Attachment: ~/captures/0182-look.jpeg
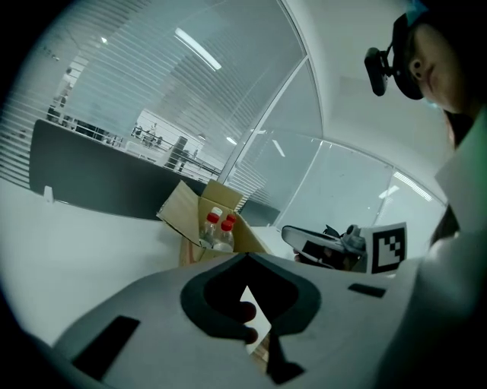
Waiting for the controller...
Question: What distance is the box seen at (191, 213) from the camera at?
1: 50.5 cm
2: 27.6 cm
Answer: 2

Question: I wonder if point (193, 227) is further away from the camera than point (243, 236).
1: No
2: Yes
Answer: 1

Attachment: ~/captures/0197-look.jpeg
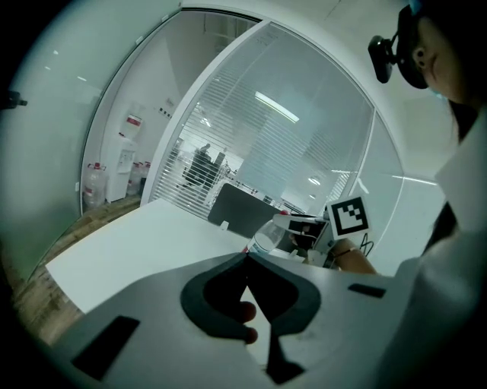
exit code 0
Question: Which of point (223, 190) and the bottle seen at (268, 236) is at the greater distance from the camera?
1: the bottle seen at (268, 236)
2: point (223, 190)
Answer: 2

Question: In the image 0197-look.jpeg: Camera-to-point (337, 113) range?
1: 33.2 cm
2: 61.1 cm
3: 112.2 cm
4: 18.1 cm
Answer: 2

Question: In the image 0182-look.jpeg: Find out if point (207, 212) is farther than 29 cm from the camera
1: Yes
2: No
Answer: 1

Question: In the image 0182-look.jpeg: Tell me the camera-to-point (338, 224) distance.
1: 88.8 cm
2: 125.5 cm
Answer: 2

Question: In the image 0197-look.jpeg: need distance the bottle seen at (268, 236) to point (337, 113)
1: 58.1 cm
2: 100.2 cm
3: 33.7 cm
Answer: 2

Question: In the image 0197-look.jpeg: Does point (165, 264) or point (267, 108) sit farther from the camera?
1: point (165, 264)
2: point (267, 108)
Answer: 2

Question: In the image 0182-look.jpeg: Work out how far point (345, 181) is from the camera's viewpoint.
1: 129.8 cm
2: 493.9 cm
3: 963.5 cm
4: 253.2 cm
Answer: 1

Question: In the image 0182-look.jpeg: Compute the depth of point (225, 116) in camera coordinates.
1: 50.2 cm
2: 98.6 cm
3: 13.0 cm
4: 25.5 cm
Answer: 1

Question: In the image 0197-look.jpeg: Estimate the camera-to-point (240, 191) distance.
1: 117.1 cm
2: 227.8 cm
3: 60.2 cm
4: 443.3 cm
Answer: 3

